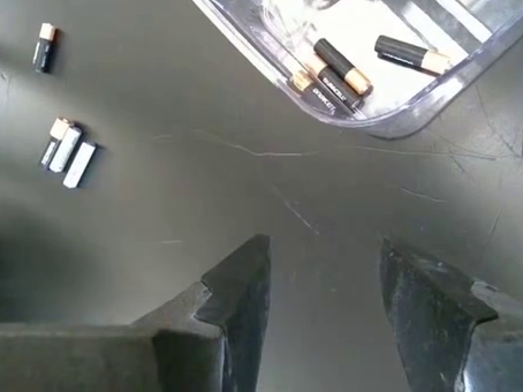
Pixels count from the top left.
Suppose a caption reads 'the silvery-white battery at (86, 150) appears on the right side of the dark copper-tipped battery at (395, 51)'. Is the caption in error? Yes.
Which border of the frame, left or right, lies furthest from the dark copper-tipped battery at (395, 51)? Left.
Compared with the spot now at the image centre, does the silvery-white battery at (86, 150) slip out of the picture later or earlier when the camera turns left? Later.
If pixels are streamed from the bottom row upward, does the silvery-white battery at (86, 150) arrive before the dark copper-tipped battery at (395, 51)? Yes.
